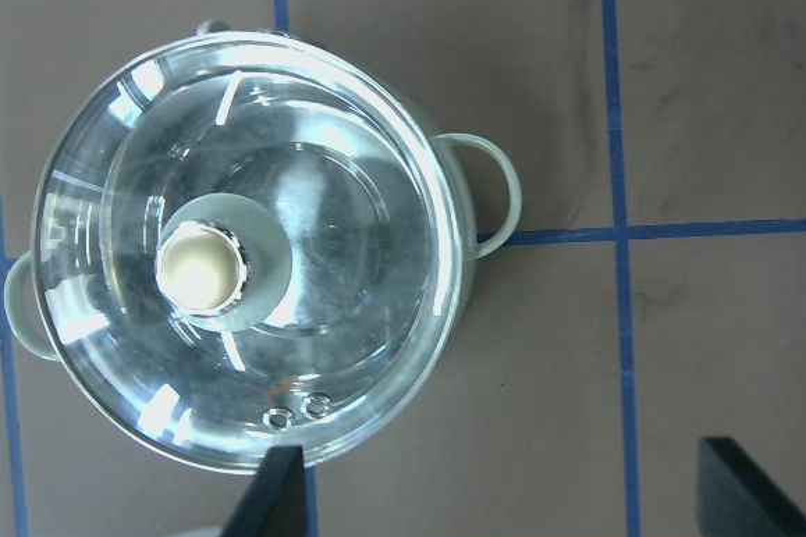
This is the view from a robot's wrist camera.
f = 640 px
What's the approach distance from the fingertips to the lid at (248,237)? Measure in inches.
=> 6.0 in
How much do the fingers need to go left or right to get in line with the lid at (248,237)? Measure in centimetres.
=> 10.9 cm left
